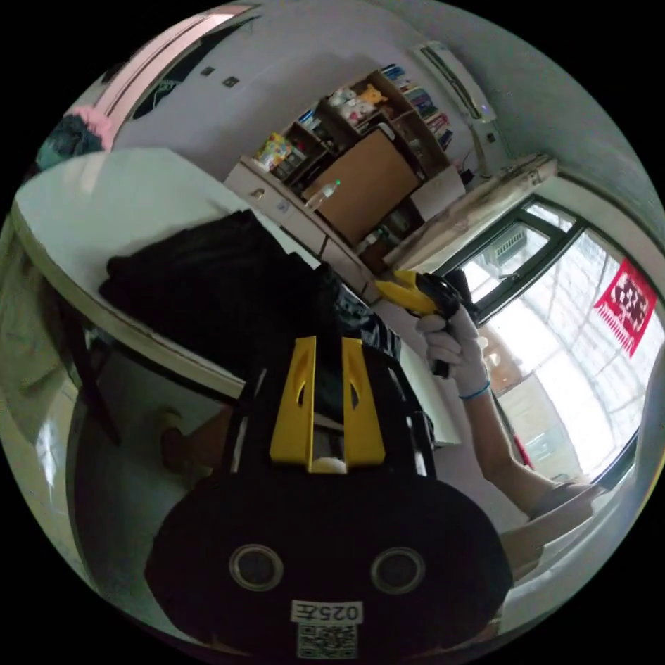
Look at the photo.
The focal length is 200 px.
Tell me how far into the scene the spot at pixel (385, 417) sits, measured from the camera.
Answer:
Around 2.8 in.
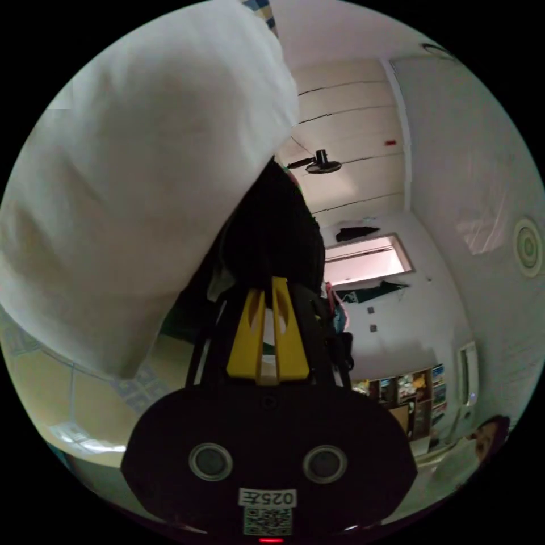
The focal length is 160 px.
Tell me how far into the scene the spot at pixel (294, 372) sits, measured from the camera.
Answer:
Around 2.3 in.
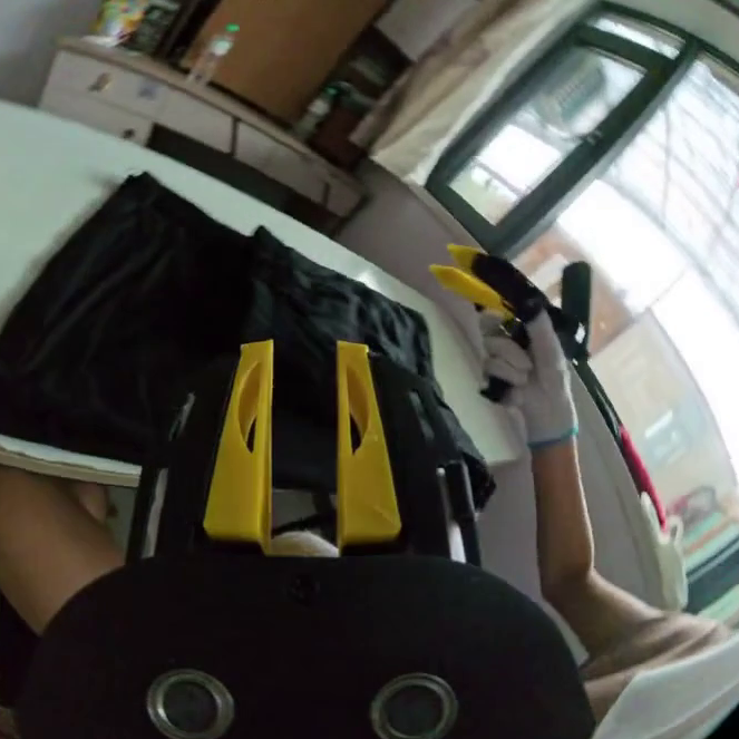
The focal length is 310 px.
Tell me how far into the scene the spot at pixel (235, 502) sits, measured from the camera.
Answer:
Around 2.5 in.
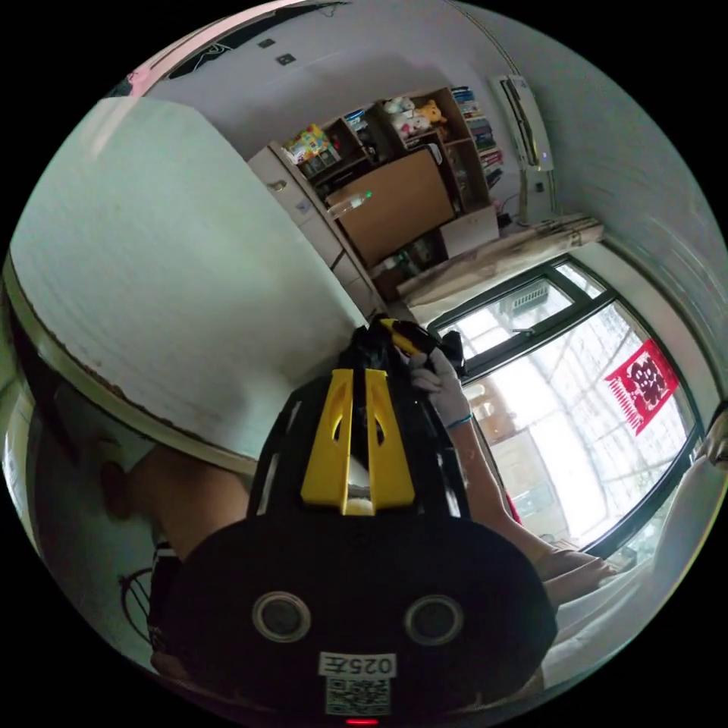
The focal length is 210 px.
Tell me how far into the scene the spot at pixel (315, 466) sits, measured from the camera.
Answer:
Around 2.7 in.
